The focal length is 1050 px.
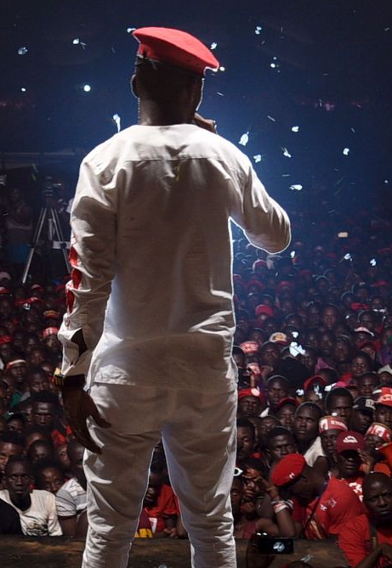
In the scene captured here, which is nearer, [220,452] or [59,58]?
[220,452]

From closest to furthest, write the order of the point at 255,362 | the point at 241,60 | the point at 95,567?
the point at 95,567 < the point at 255,362 < the point at 241,60

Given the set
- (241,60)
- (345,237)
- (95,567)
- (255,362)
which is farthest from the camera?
(241,60)

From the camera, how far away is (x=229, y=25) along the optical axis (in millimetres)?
25693

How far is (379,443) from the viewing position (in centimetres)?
669

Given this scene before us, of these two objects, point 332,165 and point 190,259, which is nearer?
point 190,259

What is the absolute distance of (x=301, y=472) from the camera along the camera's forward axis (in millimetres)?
6057

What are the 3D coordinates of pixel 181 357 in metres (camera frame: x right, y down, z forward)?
(-0.03, 0.17, 2.45)

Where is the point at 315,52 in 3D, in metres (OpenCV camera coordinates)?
(2.89, -5.62, 25.25)

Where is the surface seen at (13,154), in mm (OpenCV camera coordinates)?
(-3876, -2734, 22086)

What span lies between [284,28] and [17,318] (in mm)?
17680

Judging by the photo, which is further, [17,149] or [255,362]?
[17,149]

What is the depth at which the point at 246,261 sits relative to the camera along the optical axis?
515 inches

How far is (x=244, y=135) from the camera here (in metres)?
20.8

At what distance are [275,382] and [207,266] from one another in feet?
17.7

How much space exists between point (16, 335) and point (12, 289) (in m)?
2.63

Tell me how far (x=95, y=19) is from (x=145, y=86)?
26.1 meters

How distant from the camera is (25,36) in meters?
27.0

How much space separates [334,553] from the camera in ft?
16.6

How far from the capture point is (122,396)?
2.42 meters

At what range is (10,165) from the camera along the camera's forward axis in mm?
21439

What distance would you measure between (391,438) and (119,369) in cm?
461

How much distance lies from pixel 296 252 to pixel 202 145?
11.3m
